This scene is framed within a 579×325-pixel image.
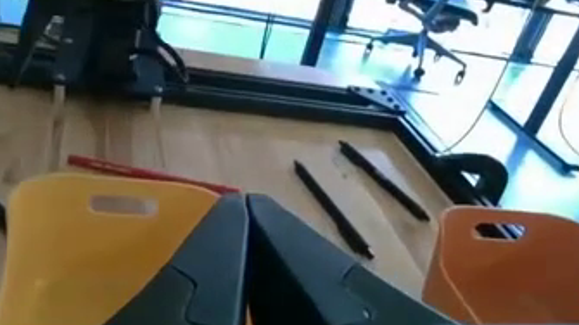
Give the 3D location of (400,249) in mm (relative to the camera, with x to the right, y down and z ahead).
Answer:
(95, 76, 526)

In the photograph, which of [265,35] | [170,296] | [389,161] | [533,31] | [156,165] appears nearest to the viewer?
[170,296]

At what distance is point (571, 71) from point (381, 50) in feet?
3.924

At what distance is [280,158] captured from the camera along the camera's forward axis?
23.88 inches

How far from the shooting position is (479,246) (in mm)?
470

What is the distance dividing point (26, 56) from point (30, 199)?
109 millimetres

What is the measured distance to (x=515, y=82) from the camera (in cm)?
418.4

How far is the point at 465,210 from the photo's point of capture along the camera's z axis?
449 mm

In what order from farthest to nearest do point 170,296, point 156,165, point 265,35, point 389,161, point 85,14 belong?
point 265,35, point 389,161, point 85,14, point 156,165, point 170,296

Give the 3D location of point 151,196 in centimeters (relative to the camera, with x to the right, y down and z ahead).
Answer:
(-9.2, 2.2, 36.4)

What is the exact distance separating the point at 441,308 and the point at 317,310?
1.263 feet

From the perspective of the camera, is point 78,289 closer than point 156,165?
Yes

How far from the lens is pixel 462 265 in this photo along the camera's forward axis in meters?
0.472

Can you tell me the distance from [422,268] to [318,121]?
0.258 metres

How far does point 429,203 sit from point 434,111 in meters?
2.947

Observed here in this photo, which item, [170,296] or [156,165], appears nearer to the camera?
[170,296]

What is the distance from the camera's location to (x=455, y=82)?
3.924 m

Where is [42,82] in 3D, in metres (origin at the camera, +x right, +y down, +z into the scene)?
(-0.274, -0.089, 0.584)

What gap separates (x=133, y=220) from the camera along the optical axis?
367 millimetres

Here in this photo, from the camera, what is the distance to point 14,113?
528 millimetres

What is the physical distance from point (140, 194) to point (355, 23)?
155.30 inches

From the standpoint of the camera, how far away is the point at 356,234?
0.519 meters

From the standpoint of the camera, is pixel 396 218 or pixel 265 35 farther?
pixel 265 35
